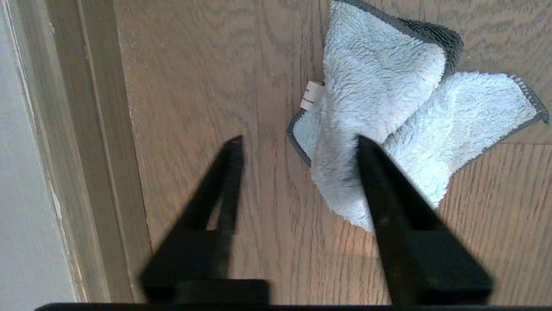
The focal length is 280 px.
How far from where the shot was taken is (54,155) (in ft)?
0.59

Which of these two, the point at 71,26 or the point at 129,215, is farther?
the point at 129,215

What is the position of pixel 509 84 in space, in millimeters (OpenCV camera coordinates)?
(147, -48, 175)

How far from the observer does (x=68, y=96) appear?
0.18 meters

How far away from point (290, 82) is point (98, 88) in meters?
0.14

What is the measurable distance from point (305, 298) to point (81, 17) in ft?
0.94

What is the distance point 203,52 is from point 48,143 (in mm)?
118

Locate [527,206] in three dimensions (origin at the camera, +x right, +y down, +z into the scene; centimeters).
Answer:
(18.3, 3.3, 20.3)

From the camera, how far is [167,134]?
235 millimetres

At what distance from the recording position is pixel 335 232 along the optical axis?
0.24m

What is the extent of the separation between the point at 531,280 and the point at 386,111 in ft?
0.67

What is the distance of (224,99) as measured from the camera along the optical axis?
21.7 cm

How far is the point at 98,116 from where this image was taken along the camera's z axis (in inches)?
8.19

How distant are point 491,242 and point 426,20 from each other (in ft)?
0.57

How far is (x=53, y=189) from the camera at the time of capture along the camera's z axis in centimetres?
18.4

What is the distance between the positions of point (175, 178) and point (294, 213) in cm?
10.8

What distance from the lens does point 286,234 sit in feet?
0.81

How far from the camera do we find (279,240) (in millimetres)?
248

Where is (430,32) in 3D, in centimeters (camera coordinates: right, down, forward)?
(9.6, -7.9, 17.2)

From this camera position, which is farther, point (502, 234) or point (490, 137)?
point (502, 234)
